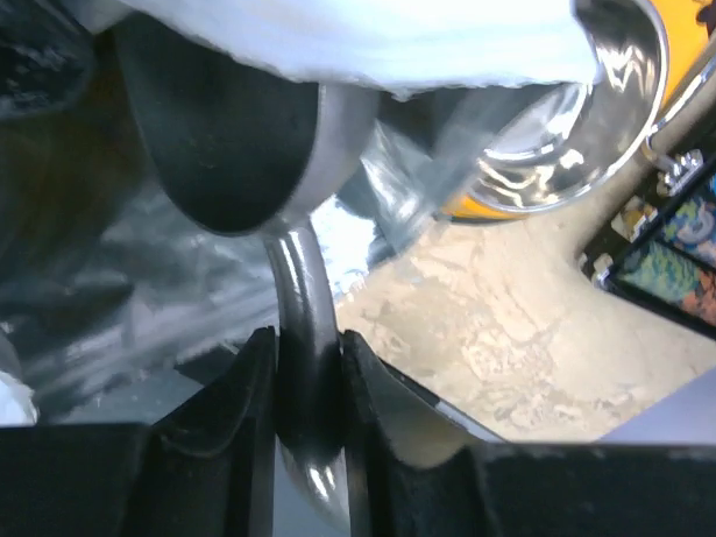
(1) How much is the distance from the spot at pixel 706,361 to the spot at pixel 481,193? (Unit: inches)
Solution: 16.5 inches
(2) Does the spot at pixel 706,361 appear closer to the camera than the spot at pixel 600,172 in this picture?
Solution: no
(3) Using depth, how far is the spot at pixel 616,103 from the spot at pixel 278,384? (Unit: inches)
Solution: 12.1 inches
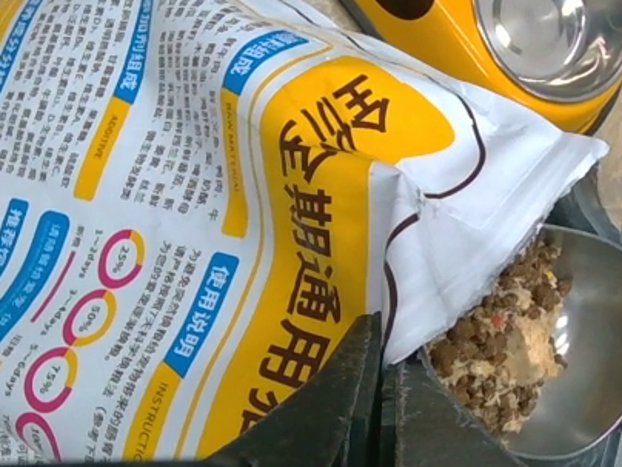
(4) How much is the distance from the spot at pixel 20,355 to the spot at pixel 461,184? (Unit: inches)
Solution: 6.1 inches
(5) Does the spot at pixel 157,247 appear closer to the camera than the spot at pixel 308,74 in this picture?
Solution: no
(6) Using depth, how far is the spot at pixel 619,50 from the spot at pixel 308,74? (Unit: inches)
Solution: 14.1 inches
